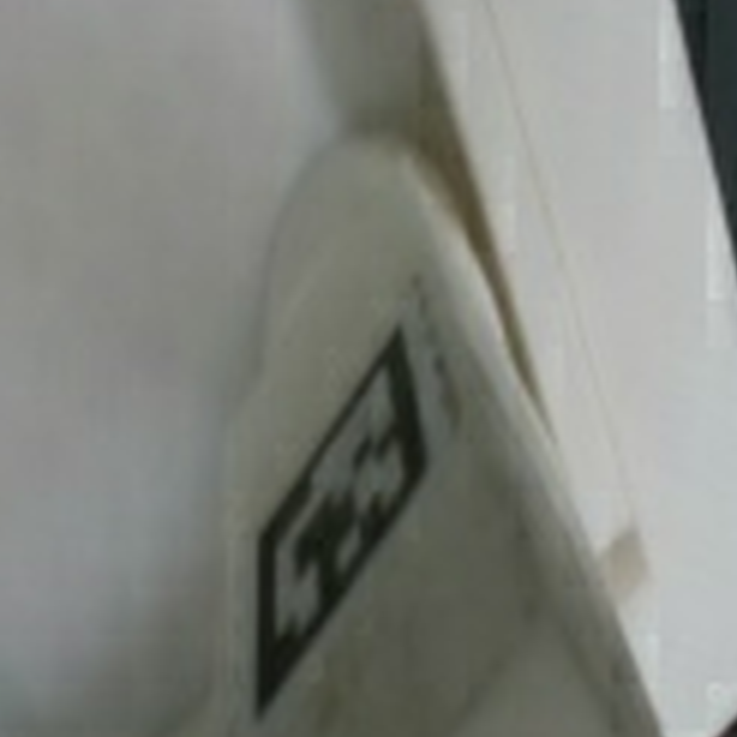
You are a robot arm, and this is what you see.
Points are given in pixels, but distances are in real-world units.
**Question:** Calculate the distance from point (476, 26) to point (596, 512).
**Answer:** Somewhere around 4.3 cm.

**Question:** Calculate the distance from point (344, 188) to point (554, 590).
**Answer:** Somewhere around 7.8 cm.

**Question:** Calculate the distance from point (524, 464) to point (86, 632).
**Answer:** Somewhere around 10.5 cm.

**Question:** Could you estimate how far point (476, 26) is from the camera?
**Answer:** 11.8 cm, roughly.

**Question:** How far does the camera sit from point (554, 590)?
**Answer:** Depth: 6.1 cm.

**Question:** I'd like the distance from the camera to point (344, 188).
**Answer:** Around 13.5 cm.

